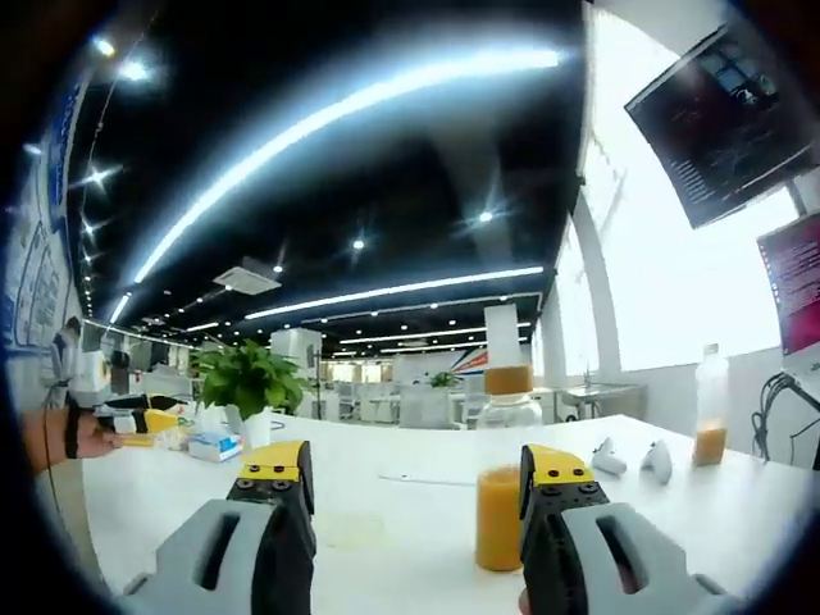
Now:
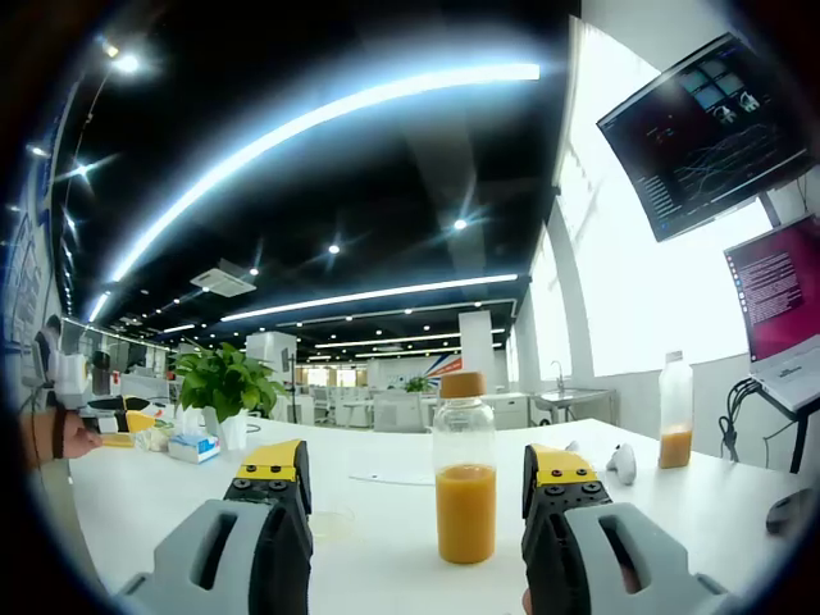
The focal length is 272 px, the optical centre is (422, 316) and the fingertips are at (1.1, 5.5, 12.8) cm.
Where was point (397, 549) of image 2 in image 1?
[425, 553]
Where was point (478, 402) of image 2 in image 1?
[526, 399]
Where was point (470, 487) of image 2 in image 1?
[512, 487]
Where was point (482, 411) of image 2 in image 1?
[529, 408]
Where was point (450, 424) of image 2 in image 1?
[487, 422]
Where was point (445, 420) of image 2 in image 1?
[485, 418]
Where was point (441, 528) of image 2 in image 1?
[479, 533]
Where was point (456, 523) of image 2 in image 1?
[496, 527]
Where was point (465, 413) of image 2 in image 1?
[508, 410]
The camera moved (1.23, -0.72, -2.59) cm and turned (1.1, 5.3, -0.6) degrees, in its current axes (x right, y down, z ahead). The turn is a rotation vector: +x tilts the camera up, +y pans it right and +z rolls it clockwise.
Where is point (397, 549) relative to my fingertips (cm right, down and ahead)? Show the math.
Match in image 1: (425, 553)
Lens distortion: too large to triangulate
Estimated depth: about 23.9 cm
Right of the camera: about -3.0 cm
Down from the camera: about 28.2 cm
Offset = (right, down, depth) - fingertips = (-3.0, 28.2, 23.9) - (1.1, 5.5, 12.8) = (-4.1, 22.7, 11.1) cm
Is that point where the fingertips would close? no
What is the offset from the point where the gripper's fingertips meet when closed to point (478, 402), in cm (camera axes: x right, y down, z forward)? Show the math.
Match in image 1: (526, 399)
Lens distortion: too large to triangulate
Estimated depth: about 26.4 cm
Right of the camera: about 5.7 cm
Down from the camera: about 8.8 cm
Offset = (right, down, depth) - fingertips = (5.7, 8.8, 26.4) - (1.1, 5.5, 12.8) = (4.6, 3.3, 13.6) cm
Is that point where the fingertips would close? no
